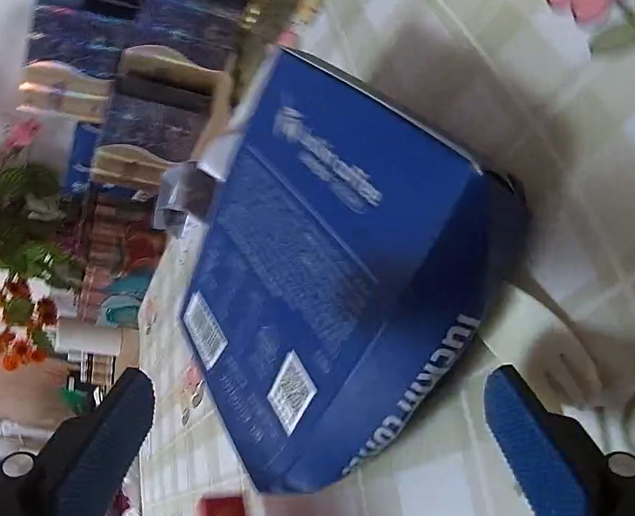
Need depth of point [393, 168] from the camera. (in inches) Roughly is fine. Answer in JSON.
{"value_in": 5}
Locate the blue coffee box with one point. Answer in JSON.
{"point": [342, 267]}
